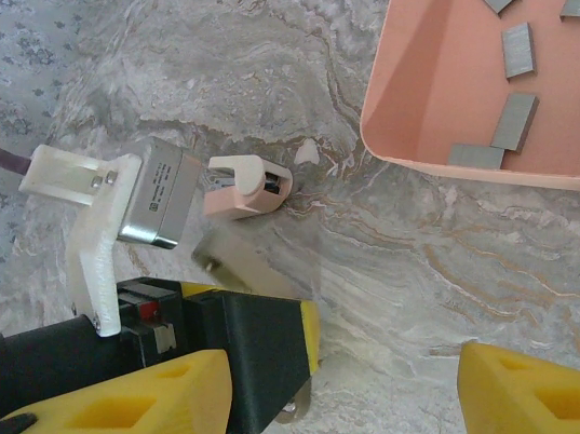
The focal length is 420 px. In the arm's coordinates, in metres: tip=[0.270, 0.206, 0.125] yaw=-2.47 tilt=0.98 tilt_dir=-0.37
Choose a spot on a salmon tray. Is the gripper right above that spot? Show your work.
Salmon tray: at (425, 67)
Going straight down, the gripper lands at: (502, 364)
Offset right in the picture ≈ -0.012 m
Offset up in the picture ≈ 0.146 m
Picture right, in the arm's axes = (cos(yaw), sin(yaw)) = (cos(-2.47), sin(-2.47)) = (-0.783, -0.622)
Picture up, in the arm's axes = (-sin(yaw), cos(yaw)) = (0.622, -0.783)
Move = offset right × picture right + offset up × picture up = -0.012 × (-0.783, -0.622) + 0.146 × (0.622, -0.783) = (0.100, -0.107) m
New position = tip + move = (0.270, 0.206) + (0.100, -0.107) = (0.370, 0.099) m
Distance to move = √(0.100² + (-0.107)²) = 0.146 m
Lined up (within 0.02 m)? 0.146 ≥ 0.02, so no
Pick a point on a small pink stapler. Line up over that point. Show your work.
Small pink stapler: at (243, 186)
Going straight down, the gripper lands at: (502, 364)
Offset right in the picture ≈ -0.132 m
Offset up in the picture ≈ 0.107 m
Picture right, in the arm's axes = (cos(yaw), sin(yaw)) = (cos(-2.47), sin(-2.47)) = (-0.783, -0.622)
Picture up, in the arm's axes = (-sin(yaw), cos(yaw)) = (0.622, -0.783)
Move = offset right × picture right + offset up × picture up = -0.132 × (-0.783, -0.622) + 0.107 × (0.622, -0.783) = (0.170, -0.002) m
New position = tip + move = (0.270, 0.206) + (0.170, -0.002) = (0.440, 0.204) m
Distance to move = √(0.170² + (-0.002)²) = 0.170 m
Already lined up (within 0.02 m)? 0.170 ≥ 0.02, so no
